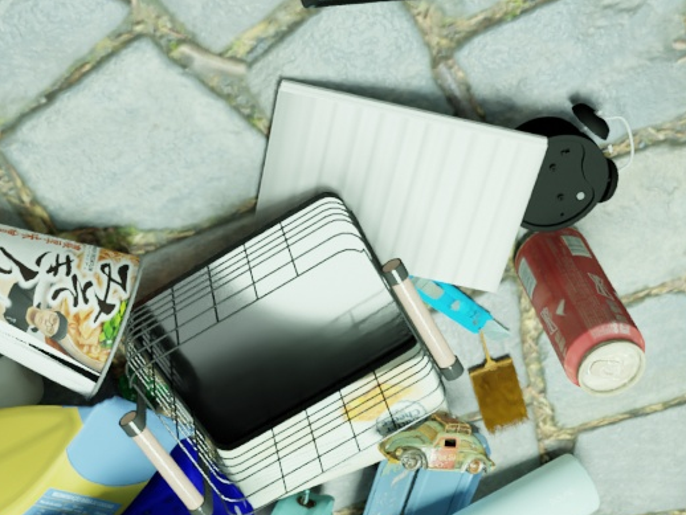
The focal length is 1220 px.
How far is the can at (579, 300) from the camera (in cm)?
100.7
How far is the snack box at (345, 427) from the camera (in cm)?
111.4
